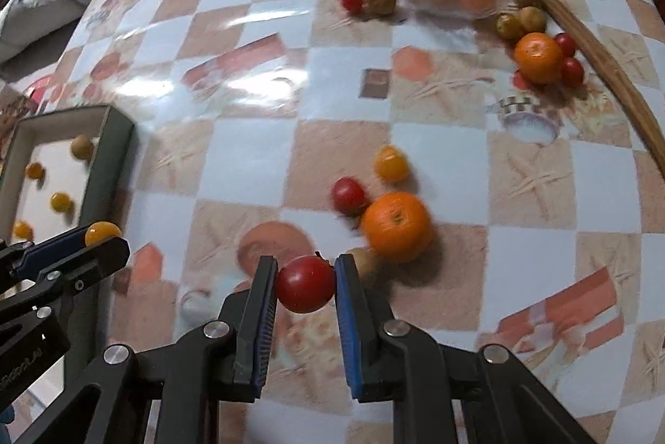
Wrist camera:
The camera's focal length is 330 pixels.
The tan round fruit seen at (532, 19) doesn't move, so does the red tomato seen at (307, 280) have to travel farther from the camera or closer to the camera to get to it?
Answer: farther
Is the red tomato seen at (307, 280) narrower than 4 cm or not? Answer yes or no.
Answer: yes
Determine if the red tomato seen at (307, 280) sits right or left of the tan round fruit seen at (532, 19) in the picture.
Answer: left
If someone slid the red tomato seen at (307, 280) over to the tan round fruit seen at (532, 19), would it travel up or down in the frame?
Answer: up
